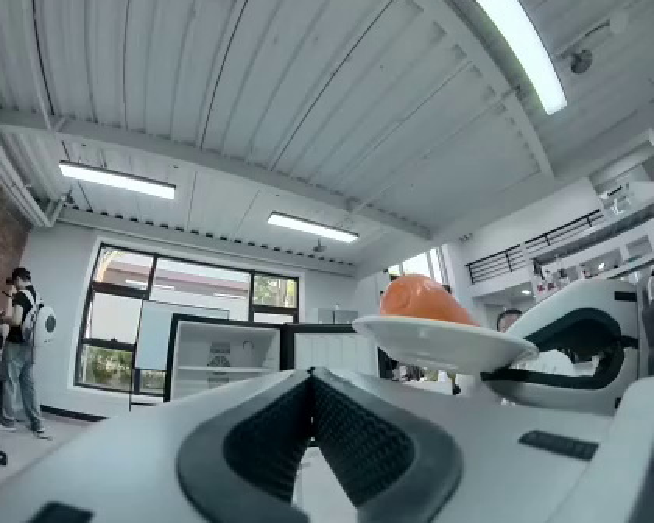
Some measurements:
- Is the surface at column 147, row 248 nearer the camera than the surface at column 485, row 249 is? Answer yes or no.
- Yes.
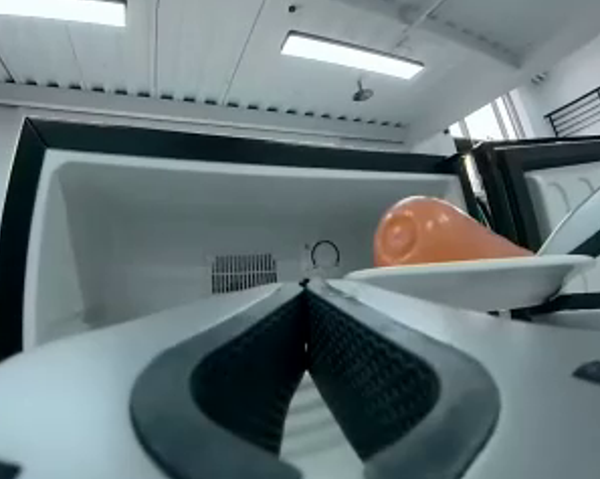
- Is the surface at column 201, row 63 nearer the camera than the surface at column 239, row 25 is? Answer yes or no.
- No.
